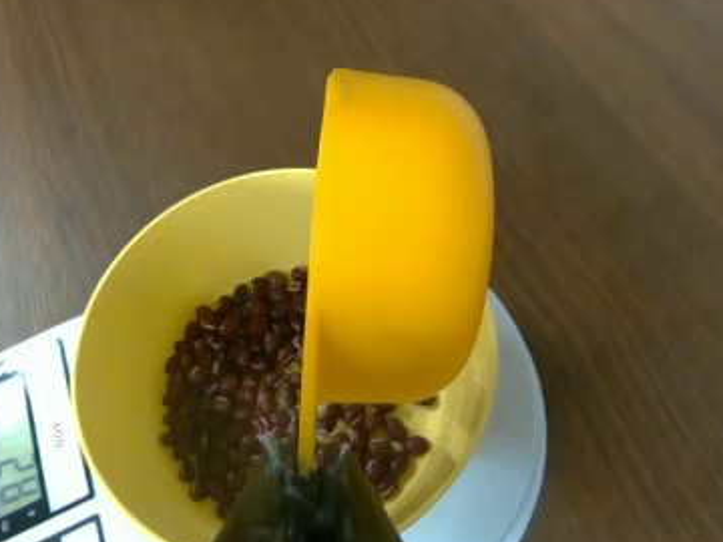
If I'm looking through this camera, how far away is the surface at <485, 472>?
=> 209mm
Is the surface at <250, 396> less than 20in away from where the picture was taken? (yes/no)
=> yes
